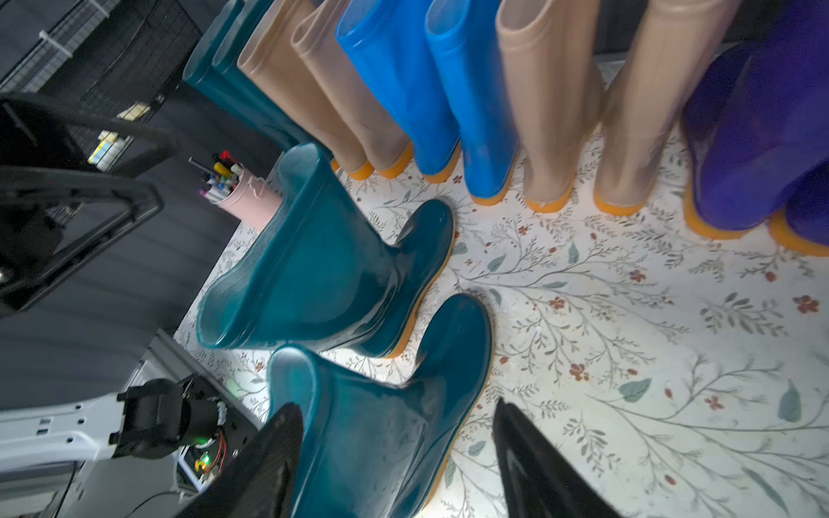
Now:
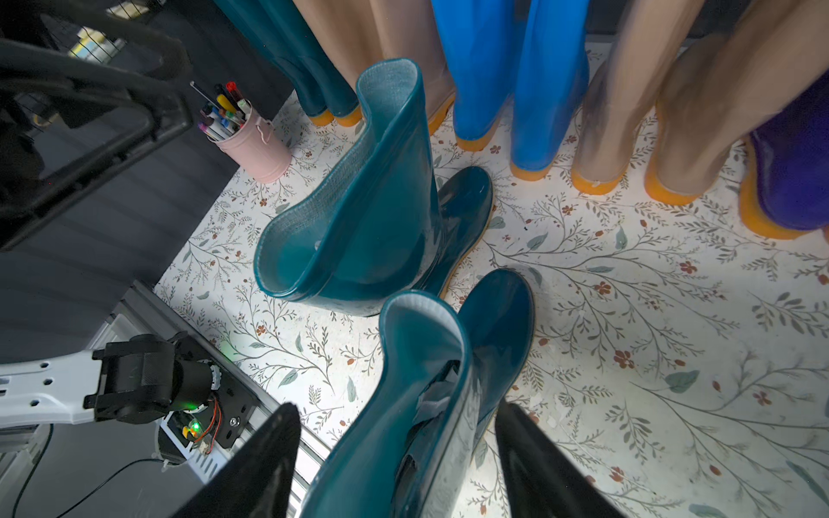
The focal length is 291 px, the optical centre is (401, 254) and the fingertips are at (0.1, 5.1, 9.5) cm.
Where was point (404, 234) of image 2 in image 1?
[338, 278]
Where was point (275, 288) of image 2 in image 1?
[212, 340]
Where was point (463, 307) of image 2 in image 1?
[426, 332]
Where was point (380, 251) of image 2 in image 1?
[312, 296]
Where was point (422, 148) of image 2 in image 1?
[341, 205]
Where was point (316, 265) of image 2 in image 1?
[237, 320]
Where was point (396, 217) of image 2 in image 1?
[323, 267]
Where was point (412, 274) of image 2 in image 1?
[367, 308]
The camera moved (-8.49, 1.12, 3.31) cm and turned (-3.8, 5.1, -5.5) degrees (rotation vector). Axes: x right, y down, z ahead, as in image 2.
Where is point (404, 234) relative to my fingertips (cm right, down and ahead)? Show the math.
Match in image 1: (338, 278)
Lens distortion: small
With the camera's turn undone = (338, 278) rotated by (3.8, -5.1, 5.5) degrees = (309, 251)
Shift in x = 309 - 404 = -95 px
Pixels from centre = 309 - 401 = -92 px
Depth = (focal length · move right - pixels from centre · move ahead) / shift = (291 · (-8.49) - (-92) · 3.31) / (-95) = (-2470.59 - (-304.52)) / (-95) = -2166.07 / (-95) = 22.8 cm
Right of the camera = (x - centre x) · depth / focal length = (404 - 401) · 22.8 / 291 = 0.2 cm
Down from the camera = (y - centre y) · depth / focal length = (234 - 254) · 22.8 / 291 = -1.6 cm
From the fingertips = (right, down, depth) - fingertips = (0.2, -1.6, 22.8) - (0.1, 5.1, 9.5) = (0.1, -6.7, 13.3) cm
Would the fingertips close on that exact spot? no
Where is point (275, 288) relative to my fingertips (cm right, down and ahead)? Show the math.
Match in image 1: (212, 340)
Lens distortion: small
With the camera's turn undone = (212, 340) rotated by (3.8, -5.1, 5.5) degrees = (169, 304)
Shift in x = 169 - 275 = -106 px
Pixels from centre = 169 - 401 = -232 px
Depth = (focal length · move right - pixels from centre · move ahead) / shift = (291 · (-8.49) - (-232) · 3.31) / (-106) = (-2470.59 - (-767.92)) / (-106) = -1702.67 / (-106) = 16.1 cm
Right of the camera = (x - centre x) · depth / focal length = (275 - 401) · 16.1 / 291 = -7.0 cm
Down from the camera = (y - centre y) · depth / focal length = (288 - 254) · 16.1 / 291 = 1.9 cm
From the fingertips = (right, down, depth) - fingertips = (-7.0, 1.9, 16.1) - (0.1, 5.1, 9.5) = (-7.1, -3.2, 6.6) cm
Would the fingertips close on that exact spot? no
